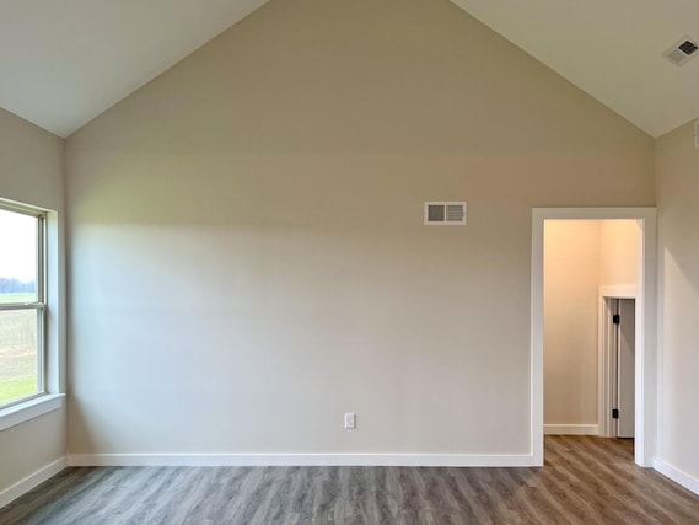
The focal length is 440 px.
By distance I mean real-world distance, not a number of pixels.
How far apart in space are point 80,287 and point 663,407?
509 centimetres

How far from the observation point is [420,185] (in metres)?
3.90

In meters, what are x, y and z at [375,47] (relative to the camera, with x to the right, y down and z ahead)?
(0.23, -1.89, 3.90)

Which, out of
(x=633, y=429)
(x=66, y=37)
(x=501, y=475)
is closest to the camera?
(x=66, y=37)

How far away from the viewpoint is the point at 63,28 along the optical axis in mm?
2899

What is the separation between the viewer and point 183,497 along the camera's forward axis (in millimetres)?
3291

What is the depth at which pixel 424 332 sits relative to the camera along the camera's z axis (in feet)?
12.8

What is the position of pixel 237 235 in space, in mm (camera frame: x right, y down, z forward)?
(-979, -237, 3896)

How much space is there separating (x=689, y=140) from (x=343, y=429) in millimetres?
3657

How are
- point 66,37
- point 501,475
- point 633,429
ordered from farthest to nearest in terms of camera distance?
point 633,429 → point 501,475 → point 66,37

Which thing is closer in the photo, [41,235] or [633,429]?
[41,235]

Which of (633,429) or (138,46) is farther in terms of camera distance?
(633,429)

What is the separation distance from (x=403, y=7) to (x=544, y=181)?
1953 mm

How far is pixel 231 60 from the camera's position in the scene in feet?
12.8

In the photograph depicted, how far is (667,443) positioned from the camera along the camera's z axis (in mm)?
3676

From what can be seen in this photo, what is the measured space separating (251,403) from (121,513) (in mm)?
1190

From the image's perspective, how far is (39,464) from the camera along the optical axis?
11.6 ft

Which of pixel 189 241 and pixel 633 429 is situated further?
pixel 633 429

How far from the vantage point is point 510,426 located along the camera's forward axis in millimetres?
3859

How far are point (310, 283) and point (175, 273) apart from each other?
3.89ft

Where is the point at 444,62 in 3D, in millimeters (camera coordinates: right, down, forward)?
(830, -1756, 3895)

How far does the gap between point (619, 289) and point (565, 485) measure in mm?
1926

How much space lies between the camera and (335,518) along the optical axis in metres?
2.99
